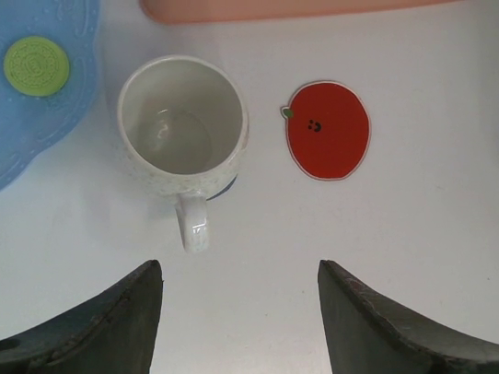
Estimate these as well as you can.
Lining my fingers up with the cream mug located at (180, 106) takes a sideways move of 4.7 cm to the left.
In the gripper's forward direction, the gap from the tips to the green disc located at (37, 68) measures 19.3 cm.
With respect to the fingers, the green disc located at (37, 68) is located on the left.
